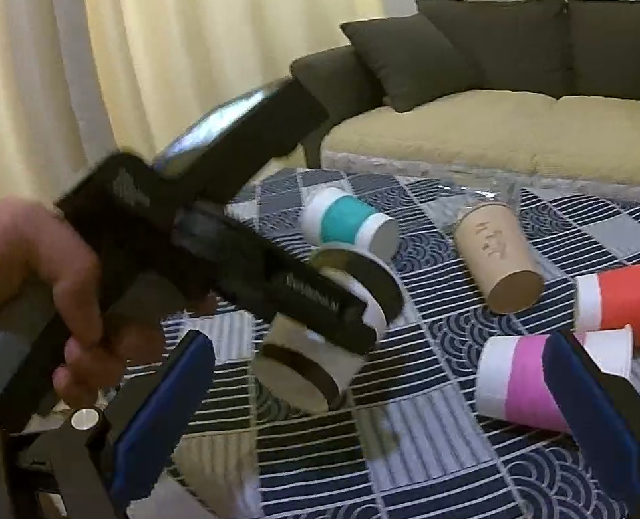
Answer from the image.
What's the camera's distance to the spot at (605, 410)? Answer in cm. Answer: 7.0
how far away is the spot at (245, 33) from the camera in this shot
Answer in cm. Answer: 111.2
how far the sofa seen at (553, 114) from the spot at (605, 410)
Answer in cm. Answer: 104.1
closest to cam between the sofa seen at (553, 114) and the spot at (319, 39)? Answer: sofa seen at (553, 114)
Find the real distance, not the image one, between the spot at (364, 5) and the spot at (245, 33). Answer in cm. Answer: 67.3
